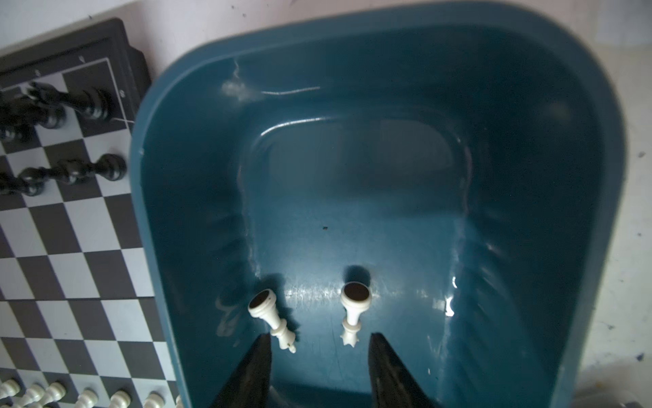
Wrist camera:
How far left/right must the TCP travel to sit in line with the blue tray at x=165, y=230? (in centimetres) Roughly is fine.
left by 7
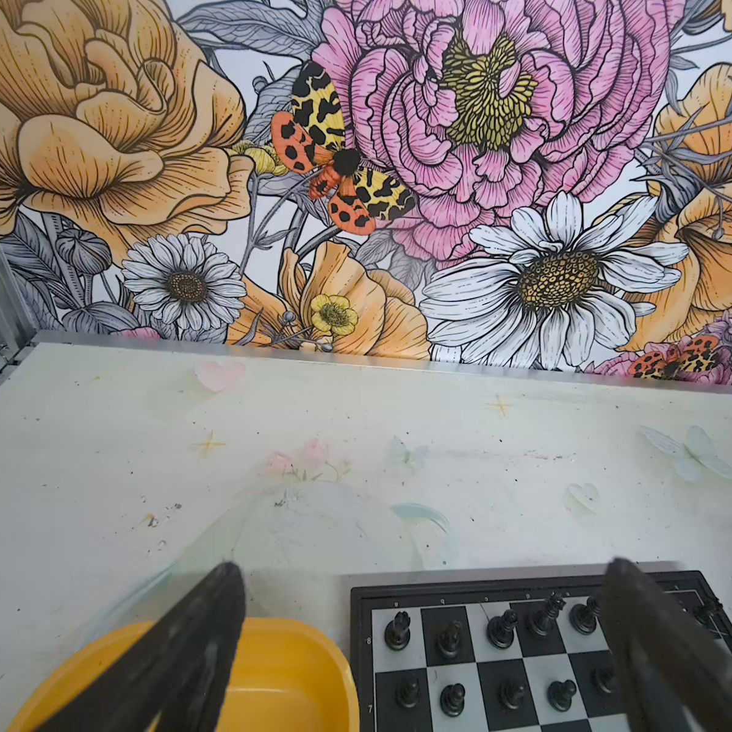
How far left/right must the TCP travel to sit in line with the yellow tray at x=285, y=667? (in centimetres) Roughly is fine.
left by 9
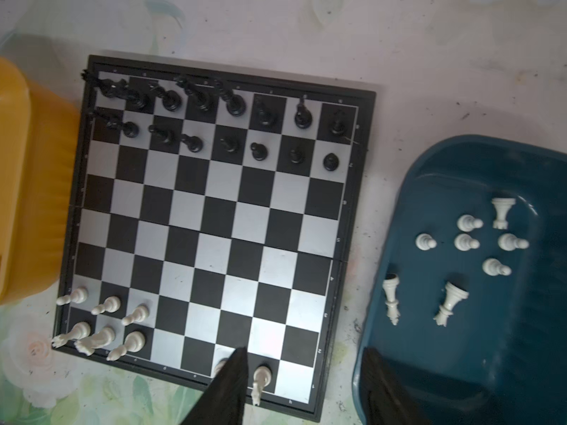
How far left/right must the TCP travel to sit in line with the blue tray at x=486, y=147? (in centimetres) Roughly is fine.
right by 15
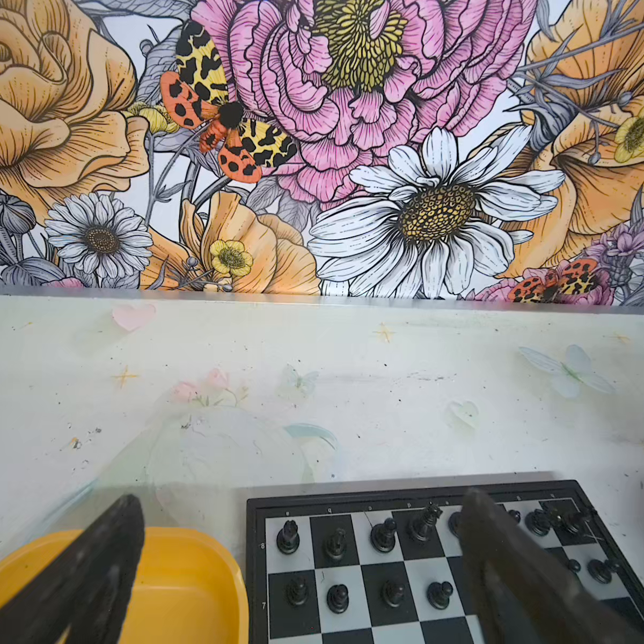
How far left/right must the TCP travel to sit in line with the yellow tray at x=185, y=584? (in centimetres) Roughly is fine.
left by 8
